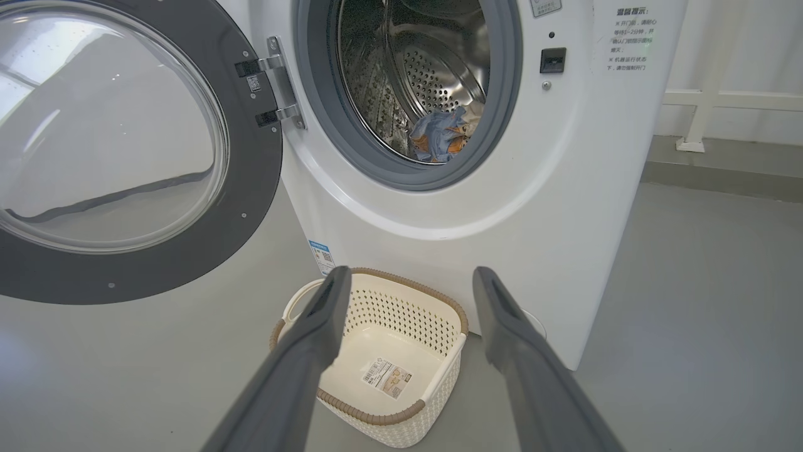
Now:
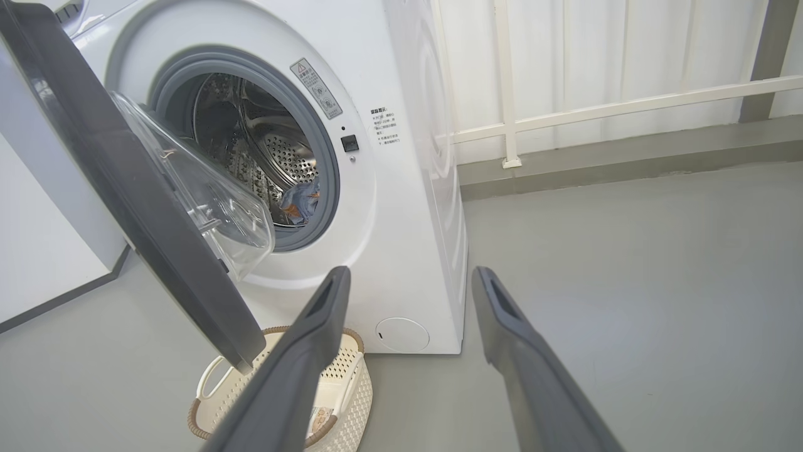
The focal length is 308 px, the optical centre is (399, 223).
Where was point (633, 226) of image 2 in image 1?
out of view
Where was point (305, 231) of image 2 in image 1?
[439, 170]
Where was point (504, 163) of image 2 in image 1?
[680, 144]
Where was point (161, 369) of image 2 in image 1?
[257, 266]
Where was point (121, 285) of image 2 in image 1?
hidden
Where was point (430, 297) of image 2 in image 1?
[574, 296]
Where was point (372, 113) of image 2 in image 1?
[620, 14]
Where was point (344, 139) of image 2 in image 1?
[545, 53]
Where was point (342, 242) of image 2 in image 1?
[483, 197]
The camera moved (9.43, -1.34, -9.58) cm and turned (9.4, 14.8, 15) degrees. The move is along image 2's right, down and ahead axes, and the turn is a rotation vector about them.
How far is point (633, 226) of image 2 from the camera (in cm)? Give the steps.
In image 1: out of view, so can't triangulate
Depth by eye ≈ 82.2 cm
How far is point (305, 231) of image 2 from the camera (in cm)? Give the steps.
In image 1: (439, 170)
Lens distortion: small
With the camera's turn undone = (439, 170) rotated by (-9.4, -14.8, -15) degrees = (351, 223)
Disparity in x = 351 - 305 = 46 px
Pixels from centre = 351 - 399 = -48 px
Depth = (focal length * move right - pixels from centre * move ahead) / disparity = (308 * 9.43 - (-48) * (-9.58)) / 46 = (2904.44 - 459.84) / 46 = 2444.6 / 46 = 53.1 cm
